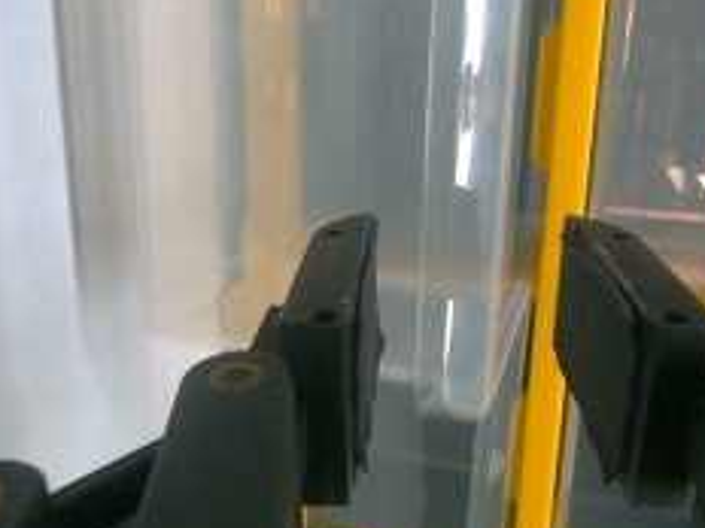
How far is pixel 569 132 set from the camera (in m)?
0.190

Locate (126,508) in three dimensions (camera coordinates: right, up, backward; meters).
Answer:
(-0.023, -0.025, -0.070)

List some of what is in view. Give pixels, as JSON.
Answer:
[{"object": "clear drawer", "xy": [275, 116]}]

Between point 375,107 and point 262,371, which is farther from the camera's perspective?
point 375,107

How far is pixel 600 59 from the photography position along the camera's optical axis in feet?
0.613

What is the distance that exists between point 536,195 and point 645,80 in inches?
1.81

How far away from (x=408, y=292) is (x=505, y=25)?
90 millimetres

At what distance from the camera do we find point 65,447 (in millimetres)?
171

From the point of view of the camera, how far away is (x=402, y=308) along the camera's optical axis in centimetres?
22.4

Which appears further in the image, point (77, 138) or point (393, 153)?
point (393, 153)

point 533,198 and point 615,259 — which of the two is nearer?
point 615,259

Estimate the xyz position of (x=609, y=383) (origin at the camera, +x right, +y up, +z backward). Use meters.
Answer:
(0.034, -0.016, -0.083)

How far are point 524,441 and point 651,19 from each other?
138mm

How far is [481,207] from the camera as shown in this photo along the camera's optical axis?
0.200 metres

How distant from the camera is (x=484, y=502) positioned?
0.225 m

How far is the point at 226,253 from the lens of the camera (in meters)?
0.234

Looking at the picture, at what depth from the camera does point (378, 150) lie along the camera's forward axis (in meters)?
0.214
